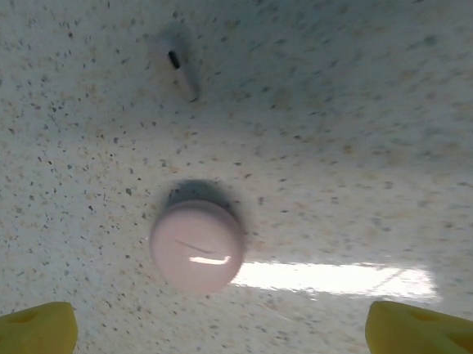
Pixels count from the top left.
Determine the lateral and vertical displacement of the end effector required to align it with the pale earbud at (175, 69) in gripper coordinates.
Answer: Left by 2.0 cm; up by 6.1 cm
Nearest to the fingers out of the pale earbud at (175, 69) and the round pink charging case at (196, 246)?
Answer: The round pink charging case
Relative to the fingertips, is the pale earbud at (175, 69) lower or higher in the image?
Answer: Higher
